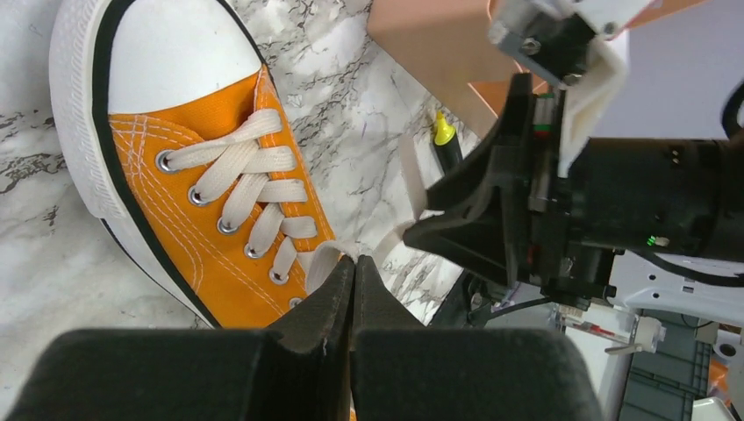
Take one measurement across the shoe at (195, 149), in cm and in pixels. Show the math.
Real span ≈ 8.2 cm
Edge pixels: (82, 195), (284, 115)
Span in the image = √((284 − 82)² + (195 − 115)²) = 217 px
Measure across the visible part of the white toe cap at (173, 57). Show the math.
Real span ≈ 5.2 cm
Edge pixels: (111, 57), (258, 57)
Span in the image = 258 − 111 = 147 px
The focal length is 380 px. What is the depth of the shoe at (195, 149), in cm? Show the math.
Depth = focal length × real span / span in the image = 380 × 8.2 / 217 = 14.4 cm
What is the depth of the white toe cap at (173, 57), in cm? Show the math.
Depth = focal length × real span / span in the image = 380 × 5.2 / 147 = 13.4 cm
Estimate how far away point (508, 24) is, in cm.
13.4
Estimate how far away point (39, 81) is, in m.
0.14
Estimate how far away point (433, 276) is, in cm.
40.1
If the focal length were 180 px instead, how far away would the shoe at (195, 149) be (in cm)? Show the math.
Depth = focal length × real span / span in the image = 180 × 8.2 / 217 = 6.8 cm
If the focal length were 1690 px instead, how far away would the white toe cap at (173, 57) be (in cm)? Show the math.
Depth = focal length × real span / span in the image = 1690 × 5.2 / 147 = 59.8 cm
